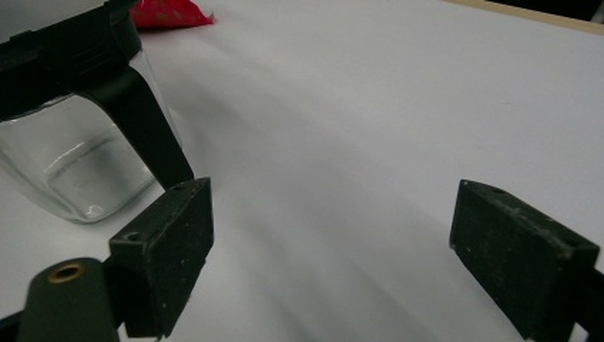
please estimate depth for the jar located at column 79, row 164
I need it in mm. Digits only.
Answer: 137
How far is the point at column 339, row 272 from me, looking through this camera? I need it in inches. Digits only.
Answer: 5.3
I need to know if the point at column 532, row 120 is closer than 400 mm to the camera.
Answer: yes
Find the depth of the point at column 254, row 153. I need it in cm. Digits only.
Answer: 18.7
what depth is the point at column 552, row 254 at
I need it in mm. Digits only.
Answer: 61
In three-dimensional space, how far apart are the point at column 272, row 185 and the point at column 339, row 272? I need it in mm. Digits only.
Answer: 59
